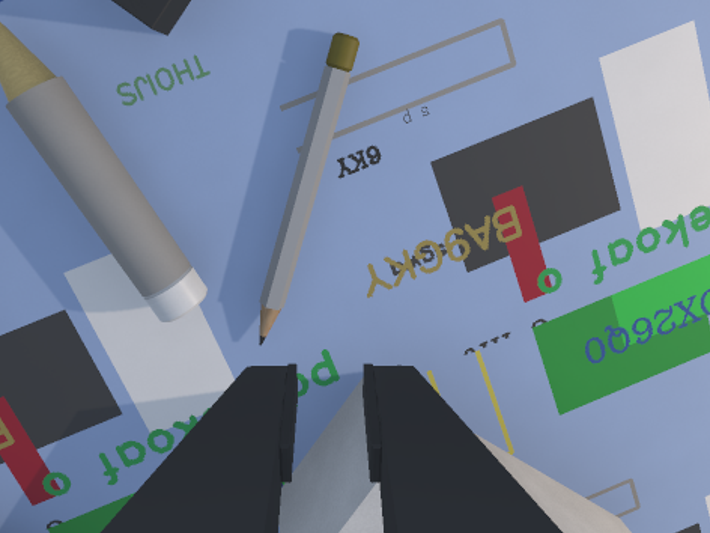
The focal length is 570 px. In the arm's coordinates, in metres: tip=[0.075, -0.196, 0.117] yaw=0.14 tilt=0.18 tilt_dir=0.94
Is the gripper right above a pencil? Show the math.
Pencil: at (307, 178)
Spot straight below the gripper: (294, 232)
Gap right in the picture ≈ 0.004 m
Gap up in the picture ≈ 0.017 m
Picture right, in the arm's axes = (cos(yaw), sin(yaw)) = (cos(0.14), sin(0.14)) = (0.990, 0.140)
Picture up, in the arm's axes = (-sin(yaw), cos(yaw)) = (-0.140, 0.990)
Move = gap right × picture right + gap up × picture up = 0.004 × (0.990, 0.140) + 0.017 × (-0.140, 0.990) = (0.002, 0.017) m
Goal = tip + move = (0.075, -0.196) + (0.002, 0.017) = (0.077, -0.179) m
Length of the move = √(0.002² + 0.017²) = 0.017 m
Lined up (within 0.02 m)? 0.017 < 0.02, so yes
